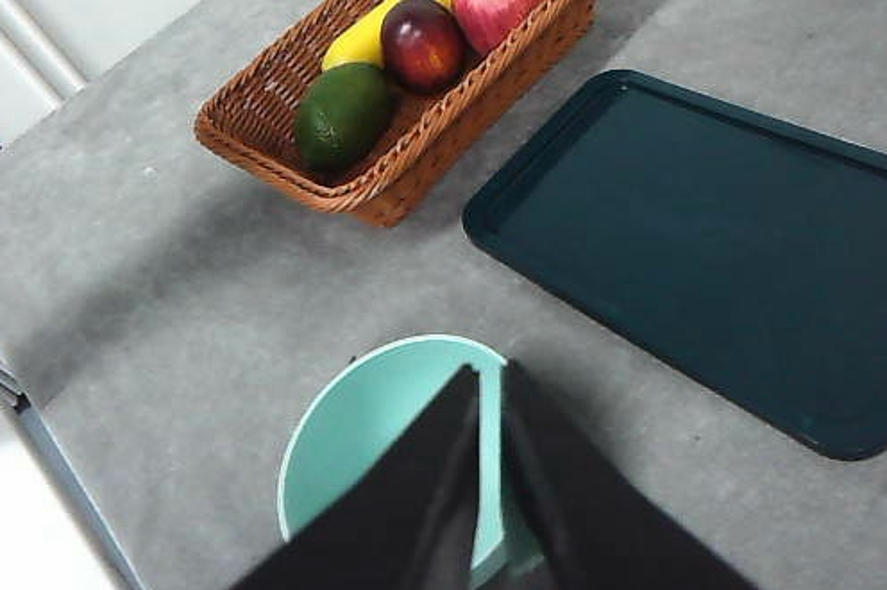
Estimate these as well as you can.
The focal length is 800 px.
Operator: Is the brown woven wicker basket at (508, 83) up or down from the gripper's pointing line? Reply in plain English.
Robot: In the end effector's frame, pointing straight at the brown woven wicker basket at (508, 83) requires the gripper to move down.
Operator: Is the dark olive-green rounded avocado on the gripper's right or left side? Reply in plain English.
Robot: From the hand's current position, the dark olive-green rounded avocado is to the left.
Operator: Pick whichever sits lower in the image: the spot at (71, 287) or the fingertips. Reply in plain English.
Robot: In the image, the fingertips appear lower than the spot at (71, 287).
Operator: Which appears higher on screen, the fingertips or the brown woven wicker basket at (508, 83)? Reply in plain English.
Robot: In the picture, the brown woven wicker basket at (508, 83) appears higher than the fingertips.
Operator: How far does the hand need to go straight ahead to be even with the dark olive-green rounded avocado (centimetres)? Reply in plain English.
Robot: Counting only the direction the gripper points, the dark olive-green rounded avocado is ahead of the jaw tips by 41.5 cm.
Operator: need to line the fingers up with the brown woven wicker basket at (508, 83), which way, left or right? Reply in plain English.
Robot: To bring the tool in line with the brown woven wicker basket, nudge it right.
